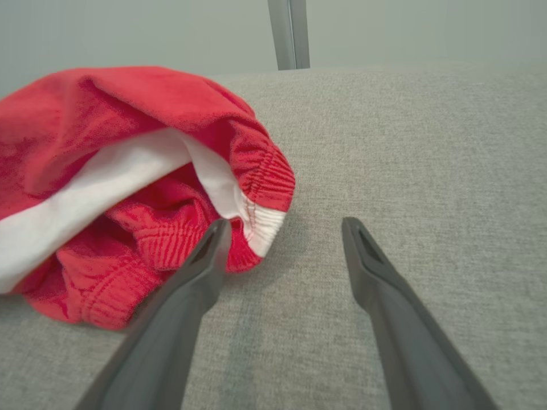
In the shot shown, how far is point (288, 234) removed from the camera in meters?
0.144

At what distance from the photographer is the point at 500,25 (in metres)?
0.467

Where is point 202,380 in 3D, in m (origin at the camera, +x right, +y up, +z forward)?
(-0.027, -0.068, 0.108)

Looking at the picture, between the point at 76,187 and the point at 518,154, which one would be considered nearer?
the point at 76,187

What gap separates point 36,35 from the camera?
2.177 ft

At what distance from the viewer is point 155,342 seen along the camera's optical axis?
0.202 feet

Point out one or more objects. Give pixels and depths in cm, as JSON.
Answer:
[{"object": "metal post", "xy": [289, 31], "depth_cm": 55.3}]

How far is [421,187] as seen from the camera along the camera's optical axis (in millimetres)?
153

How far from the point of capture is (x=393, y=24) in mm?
508

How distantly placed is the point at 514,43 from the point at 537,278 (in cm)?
58.5

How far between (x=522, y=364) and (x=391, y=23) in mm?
584

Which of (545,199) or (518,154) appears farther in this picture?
(518,154)

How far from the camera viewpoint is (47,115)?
0.111m

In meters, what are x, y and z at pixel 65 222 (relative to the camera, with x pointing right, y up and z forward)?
(-0.085, -0.007, 0.114)

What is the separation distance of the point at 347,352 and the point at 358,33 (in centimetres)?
59.2

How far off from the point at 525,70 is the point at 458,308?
9.98 inches

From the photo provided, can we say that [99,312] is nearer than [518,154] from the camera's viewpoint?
Yes

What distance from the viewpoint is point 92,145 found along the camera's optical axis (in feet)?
0.356
